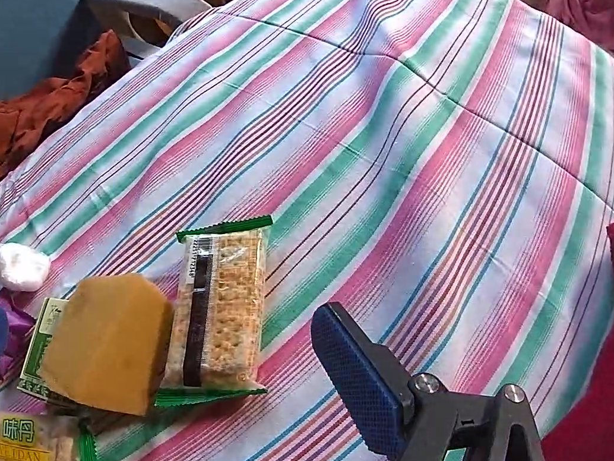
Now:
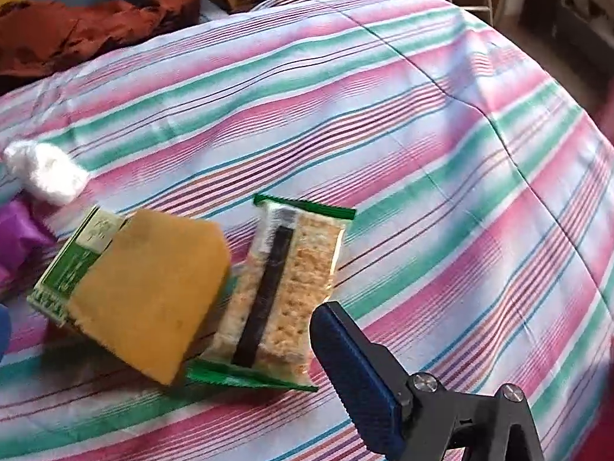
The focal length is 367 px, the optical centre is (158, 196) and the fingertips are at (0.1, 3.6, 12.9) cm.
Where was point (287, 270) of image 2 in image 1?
[213, 292]
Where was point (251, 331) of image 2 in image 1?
[192, 355]
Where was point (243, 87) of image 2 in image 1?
[159, 131]
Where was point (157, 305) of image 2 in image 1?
[106, 356]
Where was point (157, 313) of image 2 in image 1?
[109, 363]
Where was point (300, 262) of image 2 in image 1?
[224, 282]
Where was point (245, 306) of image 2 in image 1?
[182, 335]
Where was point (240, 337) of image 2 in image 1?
[183, 363]
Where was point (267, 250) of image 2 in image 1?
[192, 281]
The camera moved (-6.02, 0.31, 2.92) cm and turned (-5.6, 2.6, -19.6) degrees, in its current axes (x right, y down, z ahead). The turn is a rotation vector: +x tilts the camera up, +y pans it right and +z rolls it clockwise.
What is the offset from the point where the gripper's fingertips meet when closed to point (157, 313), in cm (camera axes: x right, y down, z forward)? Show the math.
Same point in image 1: (109, 363)
Lens distortion: too large to triangulate
Depth by eye ≈ 14.5 cm
Right of the camera ≈ 0.0 cm
Down from the camera ≈ 4.8 cm
From the fingertips = (right, down, depth) − fingertips = (0.0, 4.8, 14.5) − (0.1, 3.6, 12.9) = (-0.1, 1.2, 1.6) cm
Between the fingers? maybe
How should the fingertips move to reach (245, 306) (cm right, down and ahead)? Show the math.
Same point in image 1: (182, 335)
Lens distortion: small
Without the rotation = (182, 335) rotated by (5.6, -2.6, 19.6) degrees = (125, 293)
Parallax in x = 125 − 245 = -120 px
Pixels from centre = 125 − 158 = -33 px
Depth = (focal length × move right − pixels from centre × move ahead) / parallax = (367 × (-6.02) − (-33) × 2.92) / (-120) = (-2209.34 − (-96.36)) / (-120) = -2112.98 / (-120) = 17.6 cm
Right of the camera ≈ 4.4 cm
Down from the camera ≈ 5.5 cm
From the fingertips = (right, down, depth) − fingertips = (4.4, 5.5, 17.6) − (0.1, 3.6, 12.9) = (4.3, 1.9, 4.7) cm
Between the fingers? no
